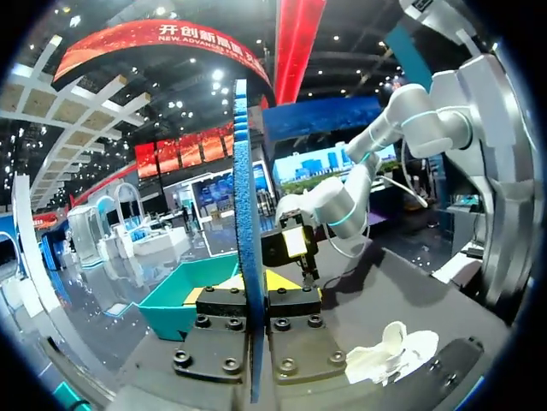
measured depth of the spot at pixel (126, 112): 372.4 cm
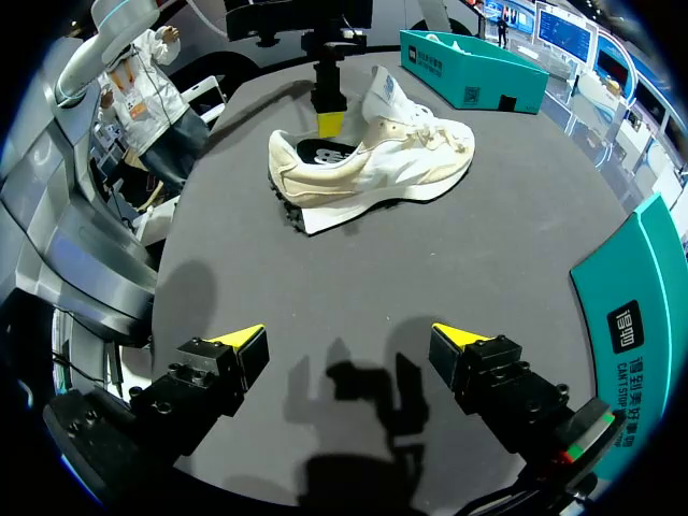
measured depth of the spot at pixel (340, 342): 21.2 cm
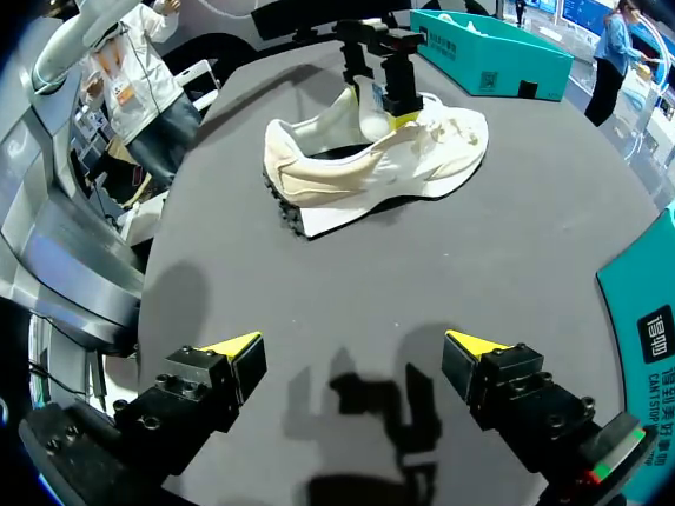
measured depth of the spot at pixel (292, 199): 24.8 cm
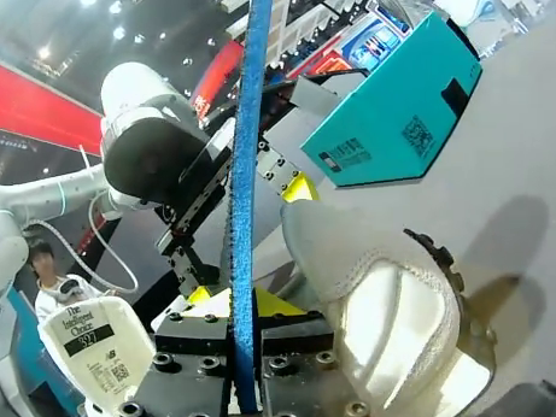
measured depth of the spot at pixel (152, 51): 450.4 cm
